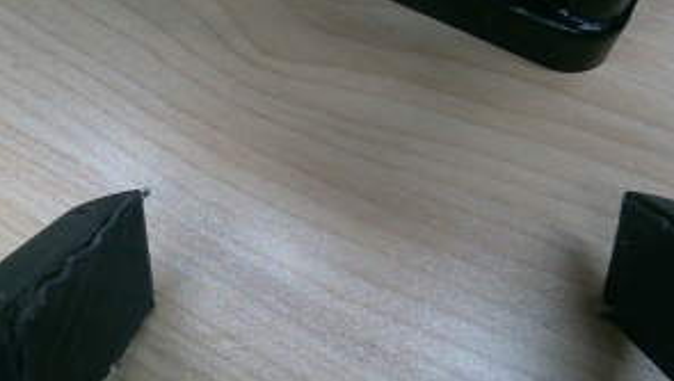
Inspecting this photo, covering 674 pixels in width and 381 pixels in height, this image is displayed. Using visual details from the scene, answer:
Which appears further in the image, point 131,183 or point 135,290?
point 131,183

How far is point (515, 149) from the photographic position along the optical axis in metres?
0.11

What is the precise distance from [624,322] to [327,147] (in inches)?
2.63

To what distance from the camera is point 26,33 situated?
0.13m

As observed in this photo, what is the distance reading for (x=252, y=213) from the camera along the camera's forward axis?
0.346 ft

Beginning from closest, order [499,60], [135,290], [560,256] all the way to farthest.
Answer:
[135,290] → [560,256] → [499,60]

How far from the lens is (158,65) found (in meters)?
0.12

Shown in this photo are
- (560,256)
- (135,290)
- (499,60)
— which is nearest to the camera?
(135,290)

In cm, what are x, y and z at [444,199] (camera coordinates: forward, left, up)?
(10.7, -2.3, -0.2)

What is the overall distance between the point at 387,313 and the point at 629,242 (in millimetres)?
44

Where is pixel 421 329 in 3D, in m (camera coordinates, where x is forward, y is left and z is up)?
(0.095, -0.016, -0.027)

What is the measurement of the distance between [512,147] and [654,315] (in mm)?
47

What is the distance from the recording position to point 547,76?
0.12 meters

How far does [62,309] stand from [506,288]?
0.08 m

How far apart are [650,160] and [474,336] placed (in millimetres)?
58

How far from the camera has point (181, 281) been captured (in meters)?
0.10

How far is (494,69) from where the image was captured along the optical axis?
0.401 feet

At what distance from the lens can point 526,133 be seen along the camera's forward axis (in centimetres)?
11.4

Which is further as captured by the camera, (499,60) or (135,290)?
(499,60)

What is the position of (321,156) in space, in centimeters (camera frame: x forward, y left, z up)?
(11.2, 0.4, 0.8)

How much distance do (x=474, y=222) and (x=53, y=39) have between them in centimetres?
11.4

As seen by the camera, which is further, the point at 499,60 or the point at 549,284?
the point at 499,60

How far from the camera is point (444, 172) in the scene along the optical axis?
0.360 ft
